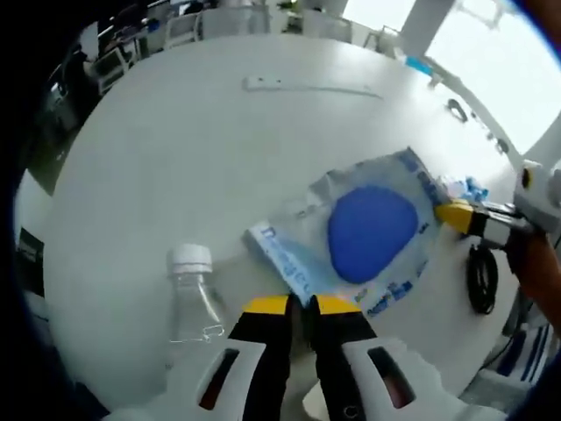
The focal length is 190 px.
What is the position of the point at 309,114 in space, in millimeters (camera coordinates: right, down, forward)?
(17, -141, 233)

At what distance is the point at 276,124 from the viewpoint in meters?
0.212

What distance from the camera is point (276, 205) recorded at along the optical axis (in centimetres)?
16.5

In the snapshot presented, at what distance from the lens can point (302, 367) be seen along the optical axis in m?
0.110

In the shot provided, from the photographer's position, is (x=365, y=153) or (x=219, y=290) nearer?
(x=219, y=290)

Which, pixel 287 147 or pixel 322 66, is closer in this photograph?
pixel 287 147

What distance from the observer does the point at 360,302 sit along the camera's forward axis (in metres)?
0.138

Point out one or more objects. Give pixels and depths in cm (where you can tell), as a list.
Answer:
- clear plastic pouch (368, 232)
- clear bottle (193, 303)
- white worktop (175, 149): 17.4 cm
- long pale strip (307, 87): 27.1 cm

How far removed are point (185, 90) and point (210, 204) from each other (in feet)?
0.833

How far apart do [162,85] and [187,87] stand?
87mm

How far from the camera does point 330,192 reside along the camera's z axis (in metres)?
0.165

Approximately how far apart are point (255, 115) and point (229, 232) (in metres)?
0.160

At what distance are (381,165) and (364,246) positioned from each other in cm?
9.5

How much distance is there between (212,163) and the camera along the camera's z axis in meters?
0.174

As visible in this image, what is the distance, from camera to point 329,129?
8.83 inches

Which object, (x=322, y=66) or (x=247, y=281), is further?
(x=322, y=66)

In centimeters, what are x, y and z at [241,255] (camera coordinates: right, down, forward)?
(-4.5, 3.2, 14.1)

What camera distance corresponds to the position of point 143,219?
0.136 meters
